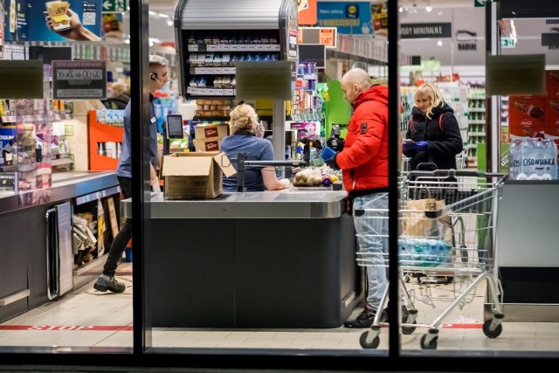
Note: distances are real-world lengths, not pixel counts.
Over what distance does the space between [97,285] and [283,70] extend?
173 inches

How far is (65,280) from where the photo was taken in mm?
13436

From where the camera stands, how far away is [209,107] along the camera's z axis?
14.4 meters

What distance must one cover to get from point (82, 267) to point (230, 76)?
7.26ft

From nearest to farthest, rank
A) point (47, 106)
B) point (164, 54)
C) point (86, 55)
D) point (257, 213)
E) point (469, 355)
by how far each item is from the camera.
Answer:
point (469, 355) < point (257, 213) < point (47, 106) < point (86, 55) < point (164, 54)

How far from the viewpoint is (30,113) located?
12.6m

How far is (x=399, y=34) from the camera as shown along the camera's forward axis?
866cm

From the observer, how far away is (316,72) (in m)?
15.5

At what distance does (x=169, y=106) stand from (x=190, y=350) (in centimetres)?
2334

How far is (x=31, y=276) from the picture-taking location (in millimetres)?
12459

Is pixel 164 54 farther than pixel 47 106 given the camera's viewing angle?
Yes

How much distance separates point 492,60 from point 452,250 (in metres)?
1.20

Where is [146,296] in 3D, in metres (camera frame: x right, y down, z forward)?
(-0.73, 0.60, 9.22)

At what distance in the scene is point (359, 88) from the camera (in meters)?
11.2

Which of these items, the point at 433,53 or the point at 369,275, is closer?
the point at 369,275

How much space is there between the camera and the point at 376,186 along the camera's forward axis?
1092cm

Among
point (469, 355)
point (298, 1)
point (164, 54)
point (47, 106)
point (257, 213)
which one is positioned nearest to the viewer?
point (469, 355)

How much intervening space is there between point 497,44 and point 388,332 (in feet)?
7.59

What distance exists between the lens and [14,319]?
1194 centimetres

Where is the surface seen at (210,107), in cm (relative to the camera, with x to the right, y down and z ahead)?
(-58, -68, 1441)

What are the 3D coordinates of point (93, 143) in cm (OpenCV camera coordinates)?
(-178, -41, 1620)

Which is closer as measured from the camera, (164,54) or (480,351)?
(480,351)

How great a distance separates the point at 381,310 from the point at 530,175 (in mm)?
1765
